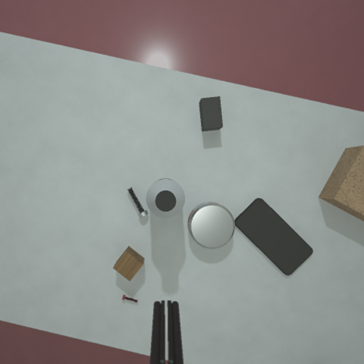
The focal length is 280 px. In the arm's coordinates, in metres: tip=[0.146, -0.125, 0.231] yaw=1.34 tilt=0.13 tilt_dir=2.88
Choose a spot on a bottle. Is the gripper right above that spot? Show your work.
Bottle: at (165, 198)
Spot straight below the gripper: (164, 212)
Offset right in the image ≈ 0.002 m
Offset up in the image ≈ 0.024 m
Image right, in the arm's axes = (cos(yaw), sin(yaw)) = (cos(1.34), sin(1.34)) = (0.229, 0.973)
Image up, in the arm's axes = (-sin(yaw), cos(yaw)) = (-0.973, 0.229)
Move = offset right × image right + offset up × image up = 0.002 × (0.229, 0.973) + 0.024 × (-0.973, 0.229) = (-0.023, 0.007) m
New position = tip + move = (0.146, -0.125) + (-0.023, 0.007) = (0.123, -0.118) m
Distance to move = √((-0.023)² + 0.007²) = 0.024 m
Lined up (within 0.02 m)? 0.024 ≥ 0.02, so no
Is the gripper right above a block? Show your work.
Block: at (129, 263)
Spot straight below the gripper: (164, 212)
Offset right in the image ≈ -0.065 m
Offset up in the image ≈ -0.104 m
Image right, in the arm's axes = (cos(yaw), sin(yaw)) = (cos(1.34), sin(1.34)) = (0.229, 0.973)
Image up, in the arm's axes = (-sin(yaw), cos(yaw)) = (-0.973, 0.229)
Move = offset right × image right + offset up × image up = -0.065 × (0.229, 0.973) + (-0.104) × (-0.973, 0.229) = (0.086, -0.087) m
New position = tip + move = (0.146, -0.125) + (0.086, -0.087) = (0.232, -0.212) m
Distance to move = √(0.086² + (-0.087)²) = 0.122 m
Lined up (within 0.02 m)? 0.122 ≥ 0.02, so no
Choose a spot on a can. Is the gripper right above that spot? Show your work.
Can: at (211, 225)
Spot straight below the gripper: (164, 212)
Offset right in the image ≈ 0.086 m
Offset up in the image ≈ -0.036 m
Image right, in the arm's axes = (cos(yaw), sin(yaw)) = (cos(1.34), sin(1.34)) = (0.229, 0.973)
Image up, in the arm's axes = (-sin(yaw), cos(yaw)) = (-0.973, 0.229)
Move = offset right × image right + offset up × image up = 0.086 × (0.229, 0.973) + (-0.036) × (-0.973, 0.229) = (0.055, 0.075) m
New position = tip + move = (0.146, -0.125) + (0.055, 0.075) = (0.201, -0.050) m
Distance to move = √(0.055² + 0.075²) = 0.093 m
Lined up (within 0.02 m)? 0.093 ≥ 0.02, so no
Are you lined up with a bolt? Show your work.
Bolt: at (137, 202)
Spot straight below the gripper: (164, 212)
Offset right in the image ≈ -0.051 m
Offset up in the image ≈ 0.004 m
Image right, in the arm's axes = (cos(yaw), sin(yaw)) = (cos(1.34), sin(1.34)) = (0.229, 0.973)
Image up, in the arm's axes = (-sin(yaw), cos(yaw)) = (-0.973, 0.229)
Move = offset right × image right + offset up × image up = -0.051 × (0.229, 0.973) + 0.004 × (-0.973, 0.229) = (-0.016, -0.049) m
New position = tip + move = (0.146, -0.125) + (-0.016, -0.049) = (0.130, -0.174) m
Distance to move = √((-0.016)² + (-0.049)²) = 0.052 m
Lined up (within 0.02 m)? 0.052 ≥ 0.02, so no
